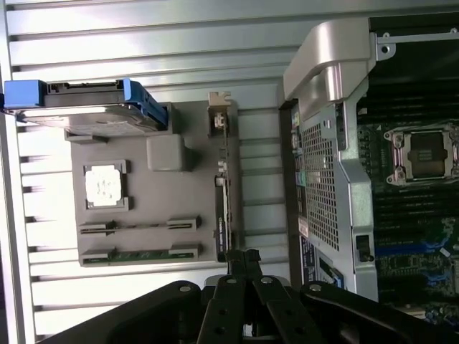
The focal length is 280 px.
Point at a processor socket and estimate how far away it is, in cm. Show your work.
Pixel: (424, 150)
Edges: (421, 127), (424, 184)
Apparent size = sqrt((424 - 421)**2 + (184 - 127)**2) = 57 px
True size ~ 7.2 cm
Depth = focal length * true size / apparent size = 280 * 7.2 / 57 = 35.4 cm
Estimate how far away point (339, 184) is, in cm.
22.0
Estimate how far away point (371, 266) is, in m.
0.206
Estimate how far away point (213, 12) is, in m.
0.370
